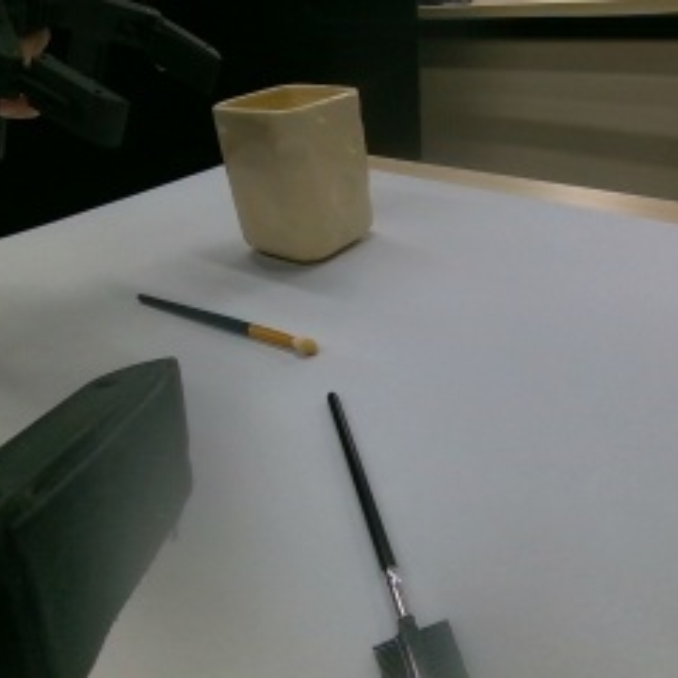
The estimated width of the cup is 10 centimetres.
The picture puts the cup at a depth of 39 centimetres.
